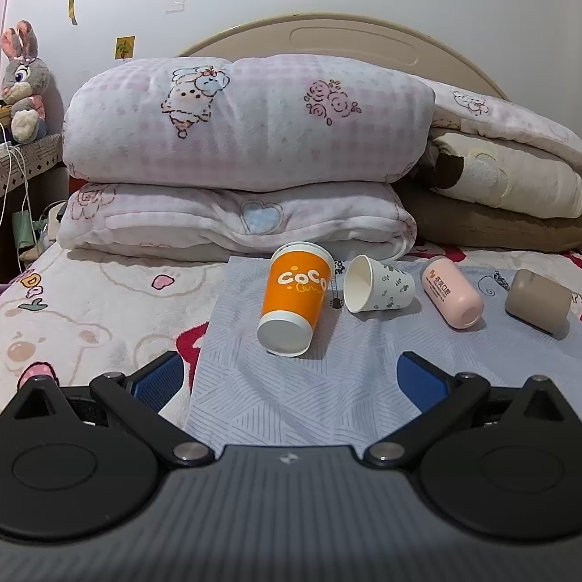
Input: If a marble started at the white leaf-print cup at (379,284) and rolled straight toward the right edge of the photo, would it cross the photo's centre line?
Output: No
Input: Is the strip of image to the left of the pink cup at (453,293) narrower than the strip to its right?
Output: No
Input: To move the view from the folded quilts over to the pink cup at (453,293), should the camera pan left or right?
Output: Right
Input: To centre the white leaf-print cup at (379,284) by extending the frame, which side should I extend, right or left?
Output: Right
